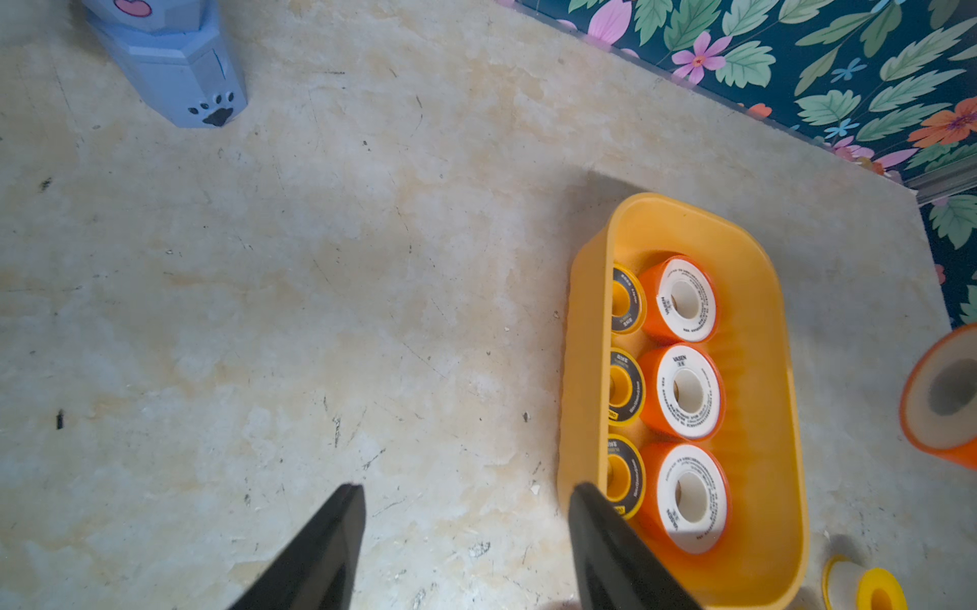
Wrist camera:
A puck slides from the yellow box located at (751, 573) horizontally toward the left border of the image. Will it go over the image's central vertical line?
Yes.
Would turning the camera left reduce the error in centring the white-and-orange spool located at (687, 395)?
No.
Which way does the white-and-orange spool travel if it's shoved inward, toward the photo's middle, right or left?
Left.
